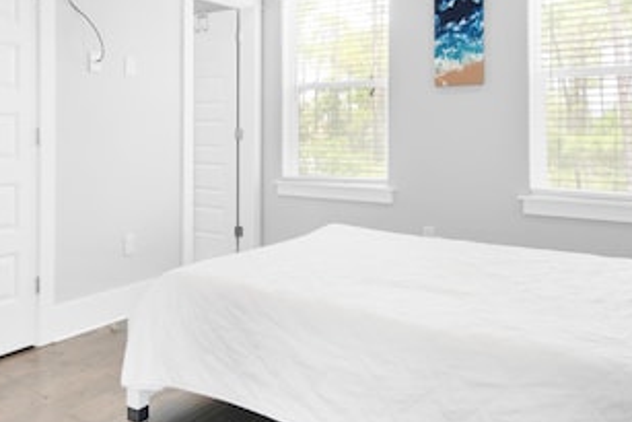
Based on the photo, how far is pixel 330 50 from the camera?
4.74 m

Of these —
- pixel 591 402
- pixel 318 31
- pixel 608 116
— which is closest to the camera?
pixel 591 402

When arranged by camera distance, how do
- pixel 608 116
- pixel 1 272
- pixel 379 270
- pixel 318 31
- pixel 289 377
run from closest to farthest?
pixel 289 377 < pixel 379 270 < pixel 1 272 < pixel 608 116 < pixel 318 31

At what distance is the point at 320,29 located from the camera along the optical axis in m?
4.76

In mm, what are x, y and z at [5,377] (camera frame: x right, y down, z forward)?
(-1464, 776, 2950)

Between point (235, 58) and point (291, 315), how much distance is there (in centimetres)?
313

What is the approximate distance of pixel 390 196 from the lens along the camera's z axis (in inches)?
176

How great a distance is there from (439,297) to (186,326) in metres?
0.92

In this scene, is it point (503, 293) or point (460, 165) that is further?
point (460, 165)

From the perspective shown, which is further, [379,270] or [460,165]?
[460,165]

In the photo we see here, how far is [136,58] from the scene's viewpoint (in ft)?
12.5

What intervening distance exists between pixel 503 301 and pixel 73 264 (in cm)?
238

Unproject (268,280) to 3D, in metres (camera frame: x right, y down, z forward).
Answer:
(-0.18, 0.25, 2.36)

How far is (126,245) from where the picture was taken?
3883 mm

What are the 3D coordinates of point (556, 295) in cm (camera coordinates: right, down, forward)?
(81, 27, 233)

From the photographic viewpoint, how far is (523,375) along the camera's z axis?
6.00ft

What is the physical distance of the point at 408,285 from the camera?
2.41 meters

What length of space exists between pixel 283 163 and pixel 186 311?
2.67 meters

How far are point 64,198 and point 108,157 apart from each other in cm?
40

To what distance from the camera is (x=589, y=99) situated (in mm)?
3862

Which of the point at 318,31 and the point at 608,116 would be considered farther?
the point at 318,31

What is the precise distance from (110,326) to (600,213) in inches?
114

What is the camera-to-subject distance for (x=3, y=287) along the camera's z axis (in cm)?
314
